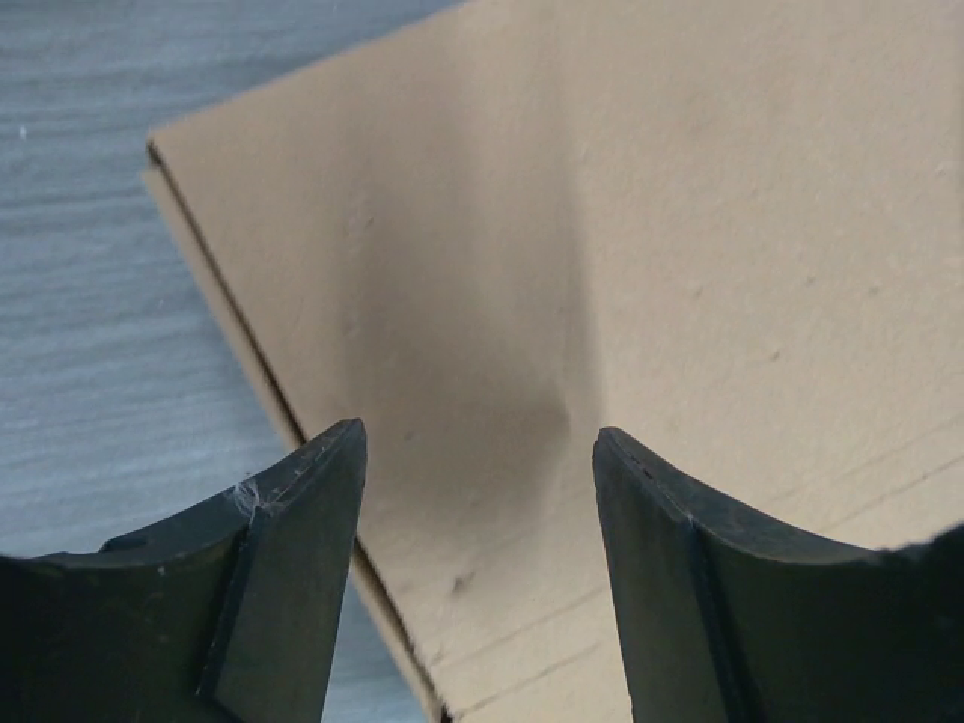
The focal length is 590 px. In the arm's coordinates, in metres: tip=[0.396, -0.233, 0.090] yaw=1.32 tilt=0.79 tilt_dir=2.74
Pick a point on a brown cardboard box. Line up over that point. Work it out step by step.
Brown cardboard box: pixel (517, 226)
Where the gripper would land: (469, 423)
Error right in the image ≈ 0.011 m
Error up in the image ≈ 0.052 m
Image right, in the arm's axes = (cos(yaw), sin(yaw)) = (cos(1.32), sin(1.32)) = (0.248, 0.969)
Image up, in the arm's axes = (-sin(yaw), cos(yaw)) = (-0.969, 0.248)
Move = error right · image right + error up · image up = 0.011 · (0.248, 0.969) + 0.052 · (-0.969, 0.248) = (-0.048, 0.024) m
New position = tip + move = (0.396, -0.233) + (-0.048, 0.024) = (0.348, -0.209) m
Length of the move = √((-0.048)² + 0.024²) = 0.054 m
Lined up before moving (within 0.02 m)? 0.054 ≥ 0.02, so no
